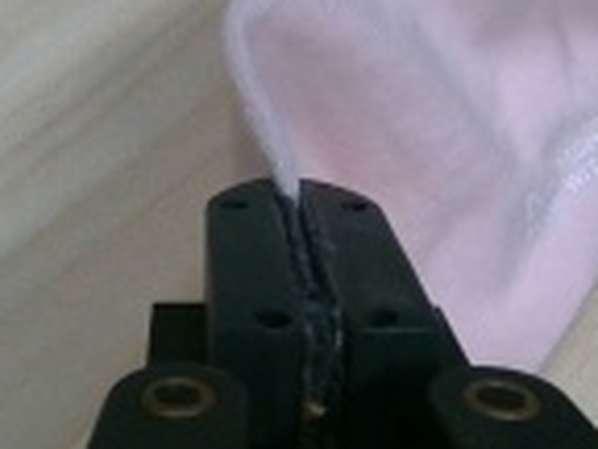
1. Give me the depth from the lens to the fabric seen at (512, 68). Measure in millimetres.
164 millimetres or so.
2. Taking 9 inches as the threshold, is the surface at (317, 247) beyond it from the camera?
no
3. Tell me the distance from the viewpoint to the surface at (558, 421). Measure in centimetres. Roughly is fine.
Looks like 7 centimetres.
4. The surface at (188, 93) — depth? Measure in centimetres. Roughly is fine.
Around 17 centimetres.
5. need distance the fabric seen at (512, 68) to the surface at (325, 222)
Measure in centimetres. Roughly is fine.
My estimate is 8 centimetres.
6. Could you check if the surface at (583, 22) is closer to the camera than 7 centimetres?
no
